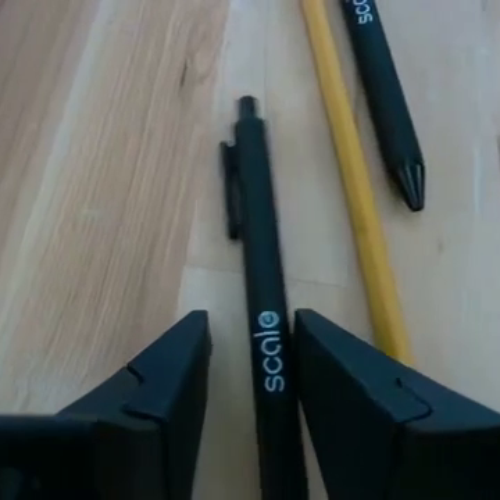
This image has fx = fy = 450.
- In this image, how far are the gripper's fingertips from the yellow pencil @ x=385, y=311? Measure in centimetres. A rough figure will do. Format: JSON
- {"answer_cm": 3}
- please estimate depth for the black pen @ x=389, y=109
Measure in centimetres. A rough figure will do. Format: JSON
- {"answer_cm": 12}
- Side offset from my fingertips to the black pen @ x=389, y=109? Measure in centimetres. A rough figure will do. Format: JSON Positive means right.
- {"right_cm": 4}
